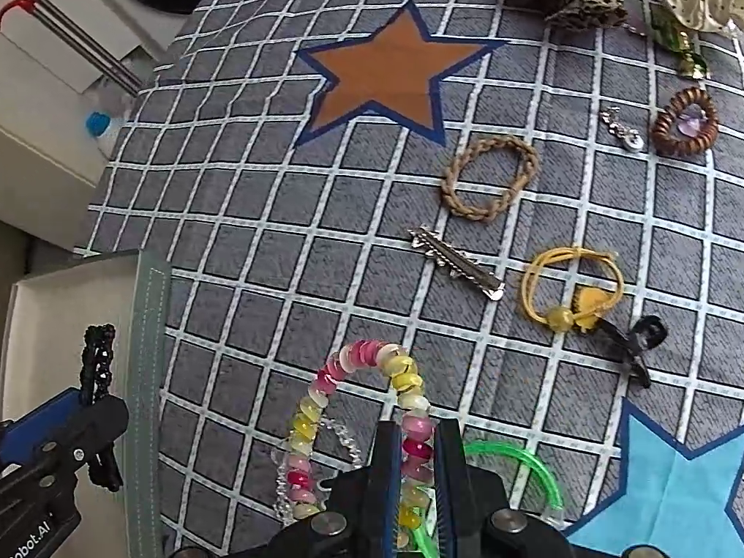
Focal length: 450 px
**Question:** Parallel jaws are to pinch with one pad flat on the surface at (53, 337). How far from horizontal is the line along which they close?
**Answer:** 89°

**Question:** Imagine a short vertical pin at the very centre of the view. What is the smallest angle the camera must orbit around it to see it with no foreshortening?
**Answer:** 65°

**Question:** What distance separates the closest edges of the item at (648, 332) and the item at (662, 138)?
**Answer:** 0.108 m

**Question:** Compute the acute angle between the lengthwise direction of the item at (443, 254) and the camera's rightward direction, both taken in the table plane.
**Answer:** 41°

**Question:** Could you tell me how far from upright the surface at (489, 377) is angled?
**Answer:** 90°

